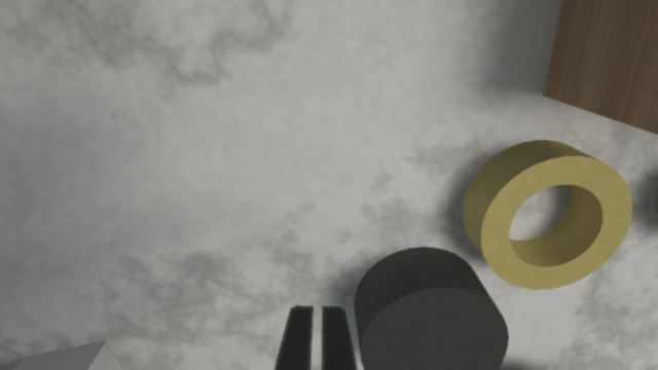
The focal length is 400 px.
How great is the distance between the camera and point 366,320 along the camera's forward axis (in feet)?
0.478

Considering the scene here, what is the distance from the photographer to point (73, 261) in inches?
6.27

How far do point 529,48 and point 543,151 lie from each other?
34mm

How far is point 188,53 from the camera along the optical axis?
0.131 meters

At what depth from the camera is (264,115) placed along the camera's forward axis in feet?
0.459

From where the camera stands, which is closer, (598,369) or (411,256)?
(411,256)

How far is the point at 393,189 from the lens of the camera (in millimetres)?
152

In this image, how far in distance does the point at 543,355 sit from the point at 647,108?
5.29 inches

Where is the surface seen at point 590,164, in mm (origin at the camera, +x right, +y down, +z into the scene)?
(84, -6, 130)

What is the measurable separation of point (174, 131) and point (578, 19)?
133mm

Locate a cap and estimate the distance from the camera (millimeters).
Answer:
[427,315], 141 millimeters

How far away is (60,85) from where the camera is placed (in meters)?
0.134

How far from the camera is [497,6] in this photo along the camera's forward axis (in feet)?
0.423

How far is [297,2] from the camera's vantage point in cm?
12.7

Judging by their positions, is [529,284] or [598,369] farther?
[598,369]

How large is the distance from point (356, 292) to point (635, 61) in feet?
0.394

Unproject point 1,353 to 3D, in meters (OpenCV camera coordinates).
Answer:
(-0.142, 0.073, 0.175)

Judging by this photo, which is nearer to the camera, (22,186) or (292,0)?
(292,0)
